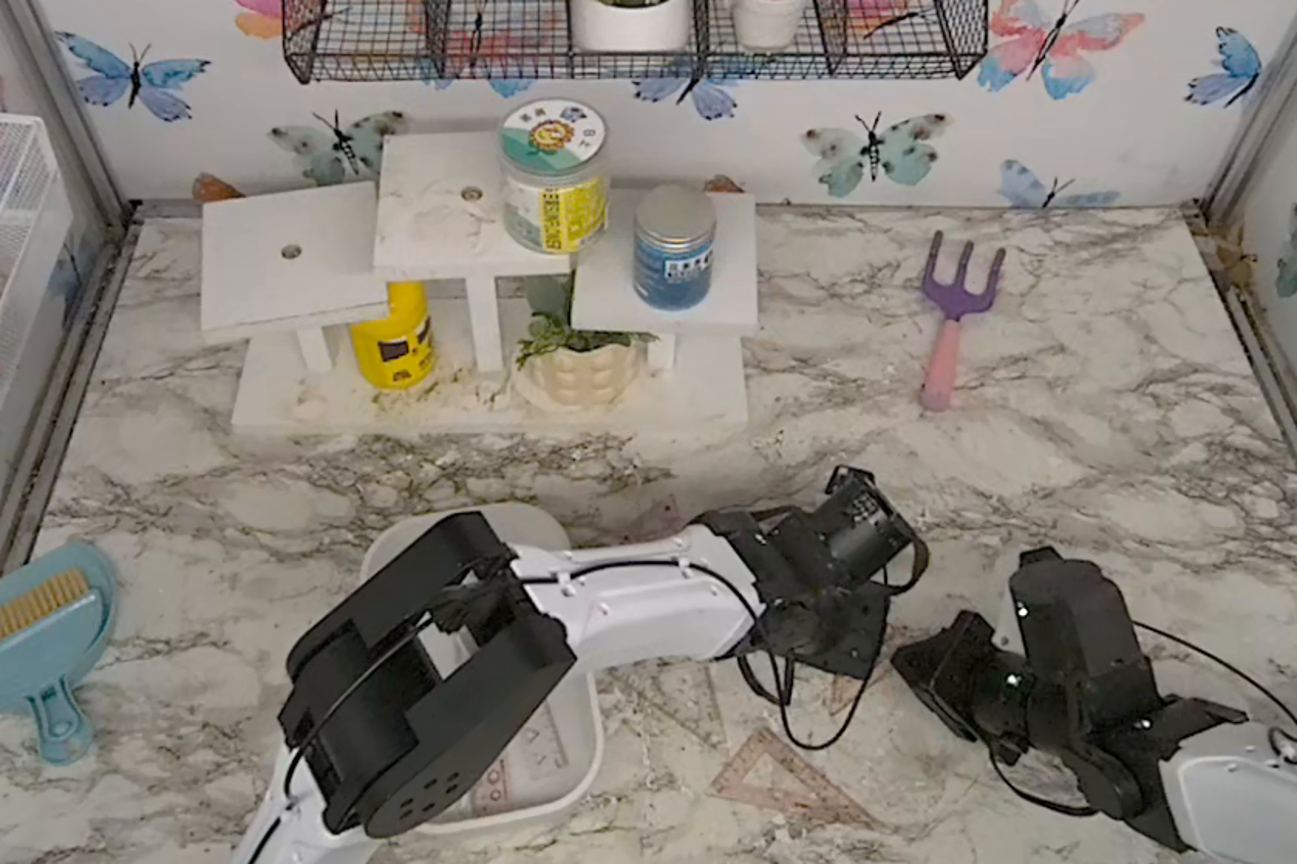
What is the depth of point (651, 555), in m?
0.635
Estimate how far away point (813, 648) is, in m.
0.811
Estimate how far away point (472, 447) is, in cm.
104.9
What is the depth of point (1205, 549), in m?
0.986
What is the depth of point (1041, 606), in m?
0.716
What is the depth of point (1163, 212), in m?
1.240
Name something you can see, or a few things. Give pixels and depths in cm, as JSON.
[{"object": "blue can", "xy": [674, 224], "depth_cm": 89.8}, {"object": "clear triangle ruler", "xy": [688, 690], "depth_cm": 90.8}, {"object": "purple garden fork", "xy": [957, 299], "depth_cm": 116.4}, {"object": "pink small triangle ruler", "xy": [829, 799], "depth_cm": 85.6}, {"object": "yellow bottle", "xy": [398, 350], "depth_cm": 101.4}, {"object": "white stepped display stand", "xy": [398, 295], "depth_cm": 97.9}]
